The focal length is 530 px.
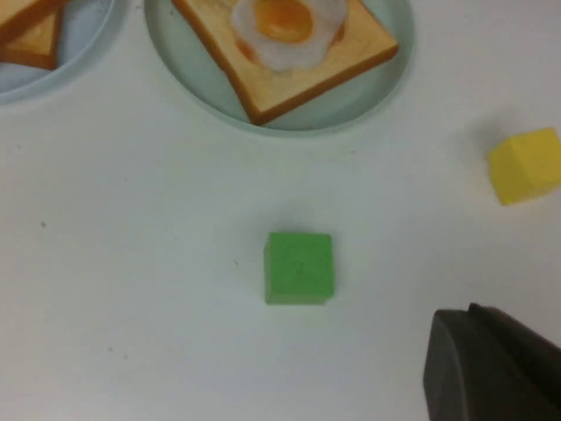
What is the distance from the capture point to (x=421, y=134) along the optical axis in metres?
0.366

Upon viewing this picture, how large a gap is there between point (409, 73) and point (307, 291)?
19.1 centimetres

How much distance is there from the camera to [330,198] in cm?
33.7

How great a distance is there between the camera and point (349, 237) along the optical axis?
0.329m

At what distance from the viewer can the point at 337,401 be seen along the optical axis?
0.293 m

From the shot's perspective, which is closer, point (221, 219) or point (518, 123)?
point (221, 219)

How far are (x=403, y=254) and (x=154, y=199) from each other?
0.157 m

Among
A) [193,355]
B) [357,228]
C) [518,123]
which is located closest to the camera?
[193,355]

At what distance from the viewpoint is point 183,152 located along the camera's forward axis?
332 mm

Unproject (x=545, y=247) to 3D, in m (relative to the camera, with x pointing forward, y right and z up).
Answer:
(0.349, 0.171, -0.024)

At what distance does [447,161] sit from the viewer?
36.2cm

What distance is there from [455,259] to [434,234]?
20 millimetres

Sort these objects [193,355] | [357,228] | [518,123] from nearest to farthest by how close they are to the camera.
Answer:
[193,355], [357,228], [518,123]

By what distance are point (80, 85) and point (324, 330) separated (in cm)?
21.7

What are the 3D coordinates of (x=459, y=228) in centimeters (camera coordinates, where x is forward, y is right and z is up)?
(34.4, 11.5, -1.2)

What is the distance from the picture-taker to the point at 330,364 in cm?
30.0

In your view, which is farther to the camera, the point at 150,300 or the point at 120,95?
the point at 120,95

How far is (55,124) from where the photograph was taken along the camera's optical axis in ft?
1.066

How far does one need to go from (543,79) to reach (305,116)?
0.617 ft

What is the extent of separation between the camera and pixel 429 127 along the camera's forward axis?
370 millimetres

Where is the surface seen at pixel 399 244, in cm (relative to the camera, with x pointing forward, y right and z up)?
(33.3, 7.4, -2.1)

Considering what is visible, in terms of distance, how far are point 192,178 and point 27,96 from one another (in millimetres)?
115

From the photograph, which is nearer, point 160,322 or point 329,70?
point 160,322
